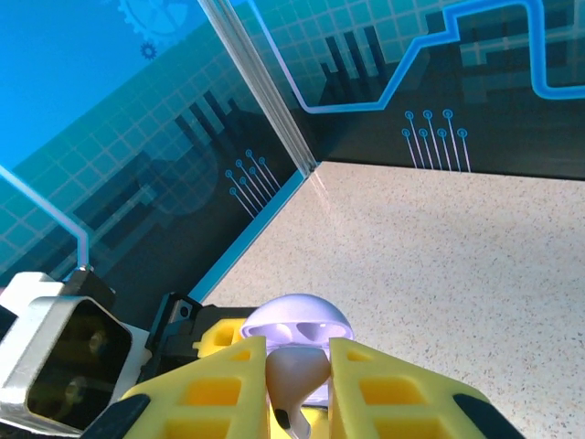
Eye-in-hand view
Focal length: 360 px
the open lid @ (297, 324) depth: 14.2 centimeters
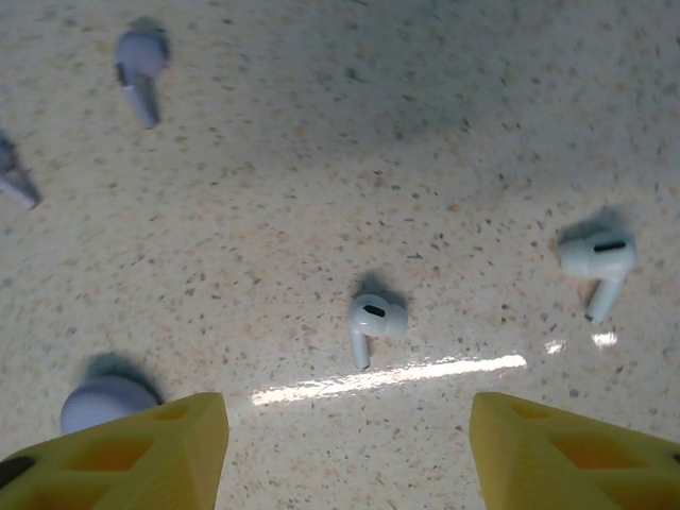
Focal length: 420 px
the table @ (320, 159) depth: 15.3 centimeters
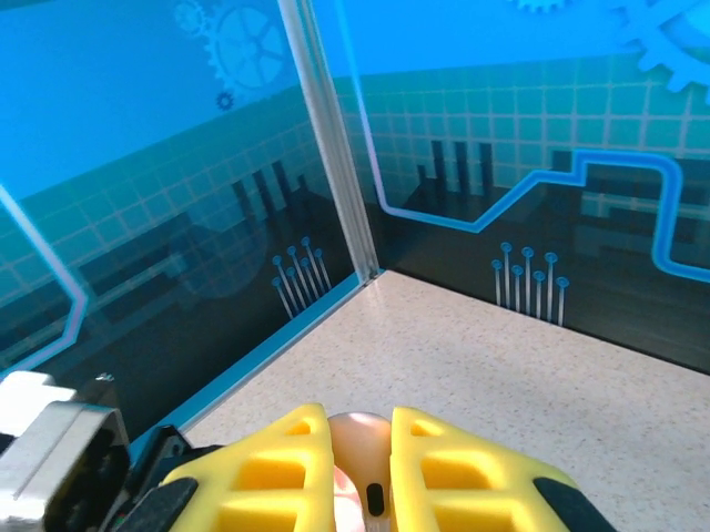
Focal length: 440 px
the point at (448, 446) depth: 7.2 centimeters
